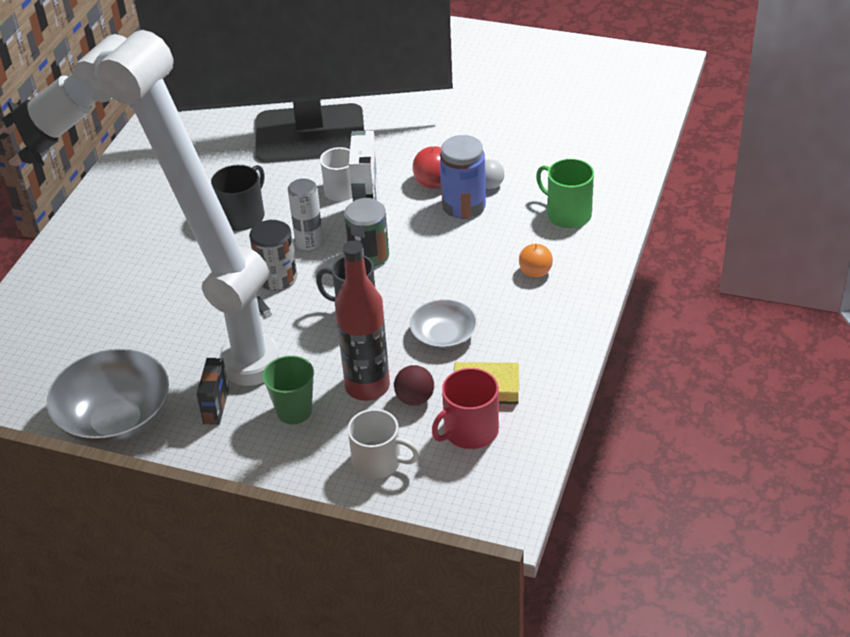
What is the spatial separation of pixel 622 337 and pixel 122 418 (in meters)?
1.414

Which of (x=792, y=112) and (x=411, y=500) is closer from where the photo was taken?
(x=411, y=500)

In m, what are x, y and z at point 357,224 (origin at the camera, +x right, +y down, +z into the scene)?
(-0.119, -0.165, 2.470)

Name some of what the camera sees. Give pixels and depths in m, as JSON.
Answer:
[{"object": "mug", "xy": [336, 174], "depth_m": 2.642}, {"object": "bowl", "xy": [109, 396], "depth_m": 2.336}]

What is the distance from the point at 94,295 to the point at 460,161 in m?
0.699

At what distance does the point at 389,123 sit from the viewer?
2859 mm

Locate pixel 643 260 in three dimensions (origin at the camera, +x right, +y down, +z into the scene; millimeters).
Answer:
(547, -146, 3524)

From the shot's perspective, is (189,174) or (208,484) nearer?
(208,484)

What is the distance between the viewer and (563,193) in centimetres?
254.7

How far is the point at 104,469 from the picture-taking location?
79.72 inches

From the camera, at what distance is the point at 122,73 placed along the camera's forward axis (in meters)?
1.982

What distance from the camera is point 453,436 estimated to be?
7.283 feet

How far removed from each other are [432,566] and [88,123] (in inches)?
88.60

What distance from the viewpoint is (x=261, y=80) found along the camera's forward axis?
107.96 inches

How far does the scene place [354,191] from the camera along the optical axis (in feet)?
8.305

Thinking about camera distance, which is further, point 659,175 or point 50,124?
point 659,175

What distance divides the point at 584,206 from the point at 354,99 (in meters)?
0.614

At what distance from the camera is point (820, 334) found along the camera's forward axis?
10.852ft
